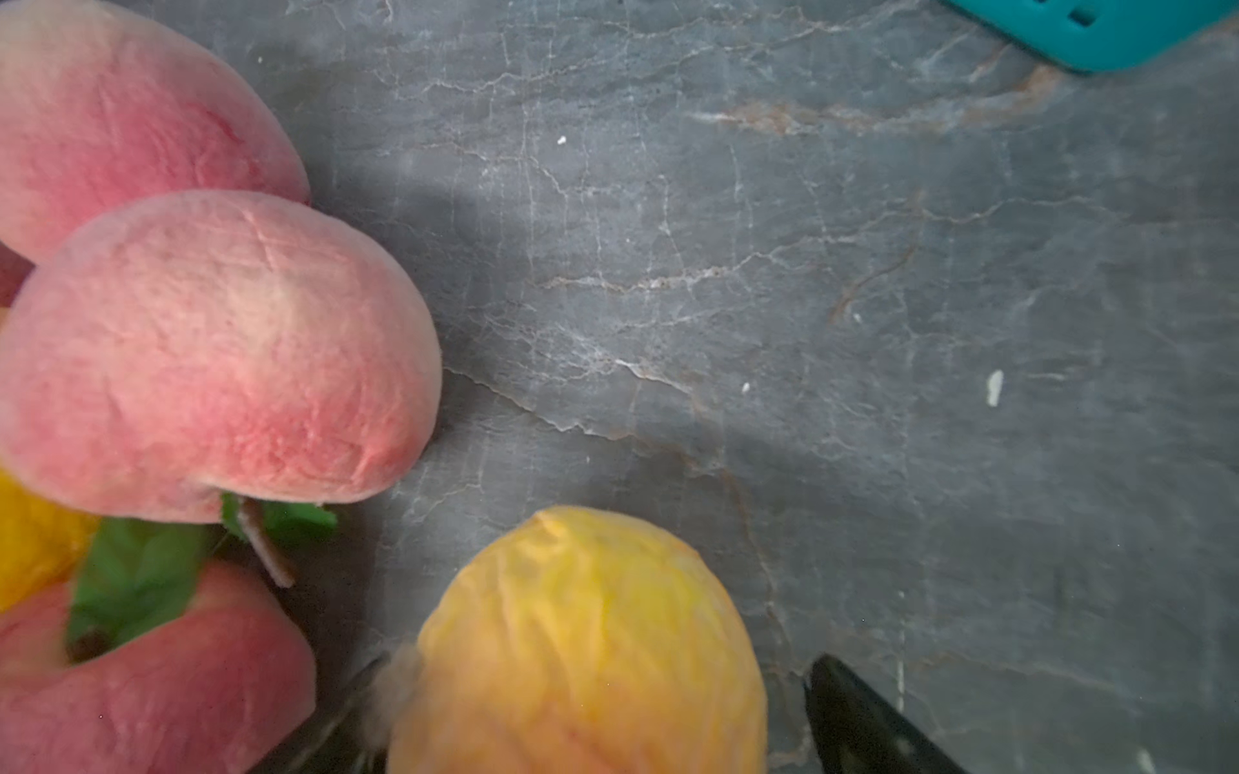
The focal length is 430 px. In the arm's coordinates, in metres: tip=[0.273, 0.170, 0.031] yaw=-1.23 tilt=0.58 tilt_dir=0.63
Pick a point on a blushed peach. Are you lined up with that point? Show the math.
Blushed peach: pixel (221, 345)
Where the gripper would land: (626, 587)
Offset right in the image ≈ -0.058 m
Offset up in the image ≈ 0.055 m
Image right, in the arm's axes = (cos(yaw), sin(yaw)) = (cos(-1.23), sin(-1.23)) = (0.334, -0.942)
Image up, in the arm's axes = (-sin(yaw), cos(yaw)) = (0.942, 0.334)
Move = offset right × image right + offset up × image up = -0.058 × (0.334, -0.942) + 0.055 × (0.942, 0.334) = (0.032, 0.073) m
Target = tip + move = (0.273, 0.170) + (0.032, 0.073) = (0.305, 0.243) m
Distance to move = √(0.032² + 0.073²) = 0.080 m
Lined up (within 0.02 m)? 0.080 ≥ 0.02, so no
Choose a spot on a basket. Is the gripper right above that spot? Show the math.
Basket: pixel (1094, 36)
Where the gripper would land: (626, 587)
Offset right in the image ≈ 0.120 m
Offset up in the image ≈ 0.134 m
Image right, in the arm's axes = (cos(yaw), sin(yaw)) = (cos(-1.23), sin(-1.23)) = (0.334, -0.942)
Image up, in the arm's axes = (-sin(yaw), cos(yaw)) = (0.942, 0.334)
Move = offset right × image right + offset up × image up = 0.120 × (0.334, -0.942) + 0.134 × (0.942, 0.334) = (0.166, -0.068) m
Target = tip + move = (0.273, 0.170) + (0.166, -0.068) = (0.439, 0.102) m
Distance to move = √(0.166² + (-0.068)²) = 0.179 m
Lined up (within 0.02 m)? 0.179 ≥ 0.02, so no
